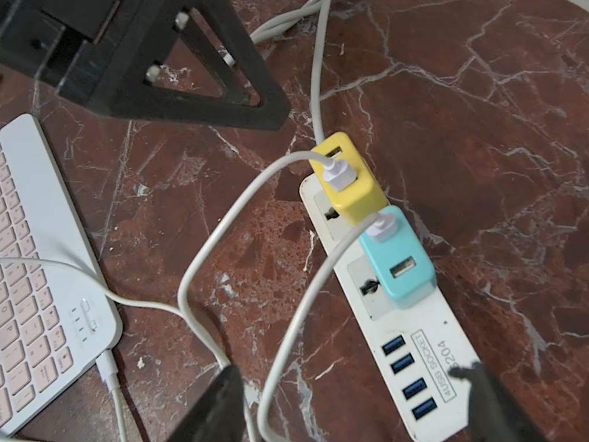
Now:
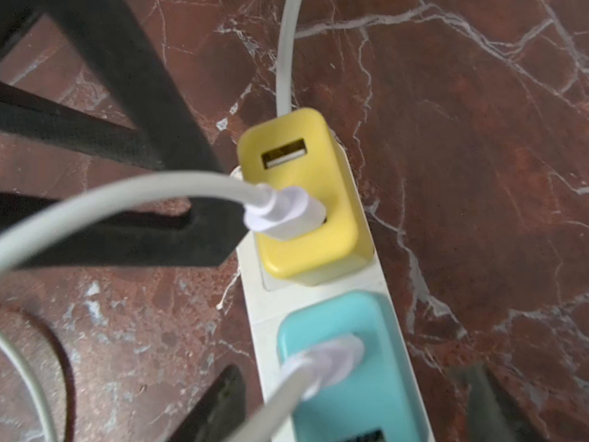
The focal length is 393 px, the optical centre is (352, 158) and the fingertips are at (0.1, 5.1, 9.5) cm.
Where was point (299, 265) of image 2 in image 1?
[349, 202]
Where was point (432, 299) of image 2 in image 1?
[432, 235]
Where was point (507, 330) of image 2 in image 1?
[479, 241]
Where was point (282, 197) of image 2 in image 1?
[336, 164]
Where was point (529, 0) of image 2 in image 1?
[458, 47]
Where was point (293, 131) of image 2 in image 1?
[333, 144]
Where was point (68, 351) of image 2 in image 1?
[218, 316]
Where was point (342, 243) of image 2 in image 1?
[370, 186]
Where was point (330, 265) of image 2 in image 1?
[364, 199]
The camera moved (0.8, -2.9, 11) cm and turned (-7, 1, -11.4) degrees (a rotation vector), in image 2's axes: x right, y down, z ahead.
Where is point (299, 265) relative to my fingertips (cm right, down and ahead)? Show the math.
Match in image 1: (349, 202)
Lens distortion: small
Corrected for the turn = (349, 202) rotated by (7, -1, 11.4) degrees = (338, 152)
Parallax in y = 152 - 265 = -113 px
Pixels from centre = 152 - 158 = -6 px
Depth = (focal length * move down - pixels from centre * move ahead) / parallax = (393 * (-2.9) - (-6) * 11) / (-113) = (-1139.7 - (-66)) / (-113) = -1073.7 / (-113) = 9.5 cm
Right of the camera: about -1.3 cm
Down from the camera: about 2.4 cm
From the fingertips = (right, down, depth) - fingertips = (-1.3, 2.4, 9.5) - (0.1, 5.1, 9.5) = (-1.4, -2.7, 0.0) cm
Between the fingers? no
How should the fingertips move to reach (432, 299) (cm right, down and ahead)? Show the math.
Match in image 1: (432, 235)
Lens distortion: small
Corrected for the turn = (432, 235) rotated by (7, -1, 11.4) degrees = (412, 199)
Parallax in y = 199 - 299 = -100 px
Pixels from centre = 199 - 158 = 41 px
Depth = (focal length * move down - pixels from centre * move ahead) / parallax = (393 * (-2.9) - 41 * 11) / (-100) = (-1139.7 - 451) / (-100) = -1590.7 / (-100) = 15.9 cm
Right of the camera: about 3.2 cm
Down from the camera: about 5.4 cm
From the fingertips = (right, down, depth) - fingertips = (3.2, 5.4, 15.9) - (0.1, 5.1, 9.5) = (3.1, 0.3, 6.4) cm
Between the fingers? no
